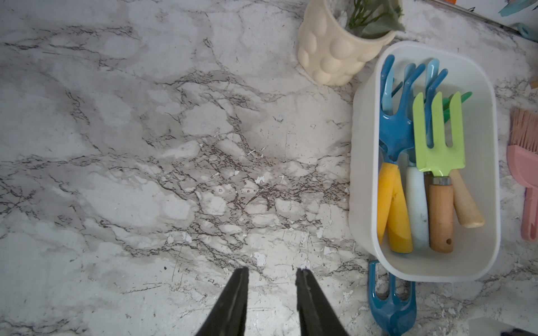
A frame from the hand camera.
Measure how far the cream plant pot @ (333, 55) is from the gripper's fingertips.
8.3 in

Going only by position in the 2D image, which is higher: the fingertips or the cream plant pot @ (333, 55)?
the cream plant pot @ (333, 55)

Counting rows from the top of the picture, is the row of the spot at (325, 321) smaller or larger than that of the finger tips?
larger

